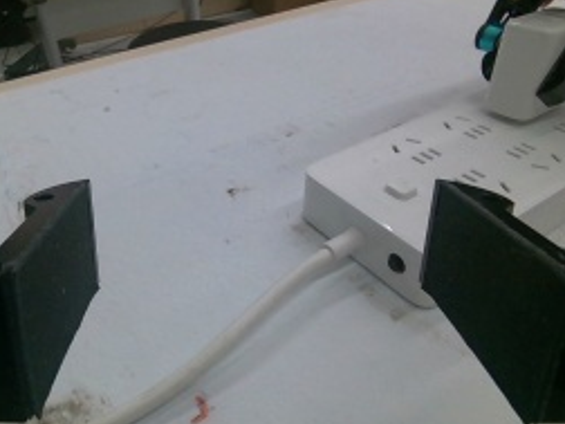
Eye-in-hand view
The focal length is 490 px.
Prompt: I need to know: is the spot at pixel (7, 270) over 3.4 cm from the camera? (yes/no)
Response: Yes.

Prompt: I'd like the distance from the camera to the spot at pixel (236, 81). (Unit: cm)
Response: I'd say 41.2 cm.

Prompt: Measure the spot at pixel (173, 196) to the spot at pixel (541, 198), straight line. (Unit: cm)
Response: Roughly 18.8 cm.

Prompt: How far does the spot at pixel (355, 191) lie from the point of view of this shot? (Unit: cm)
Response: 23.9 cm or so.

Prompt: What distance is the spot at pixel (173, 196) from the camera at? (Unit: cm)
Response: Roughly 28.5 cm.

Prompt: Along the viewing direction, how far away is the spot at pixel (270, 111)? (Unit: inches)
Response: Close to 14.6 in.

